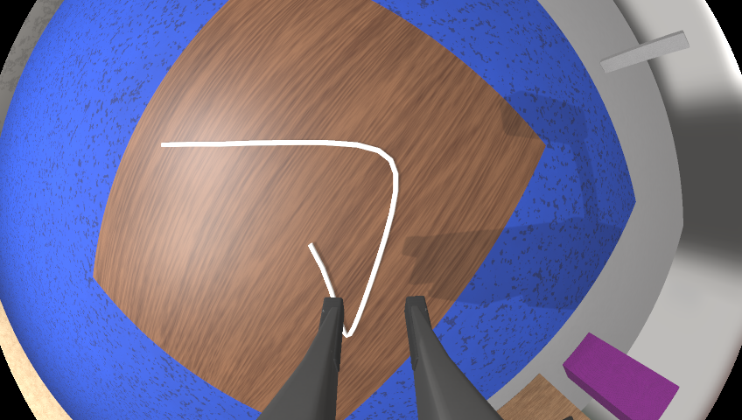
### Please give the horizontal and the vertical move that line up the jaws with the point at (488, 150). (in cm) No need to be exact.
Right 9 centimetres, up 5 centimetres.

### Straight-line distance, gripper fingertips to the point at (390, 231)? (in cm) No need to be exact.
7 centimetres.

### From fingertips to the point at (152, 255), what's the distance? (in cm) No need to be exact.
19 centimetres.

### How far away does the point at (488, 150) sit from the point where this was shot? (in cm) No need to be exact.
17 centimetres.

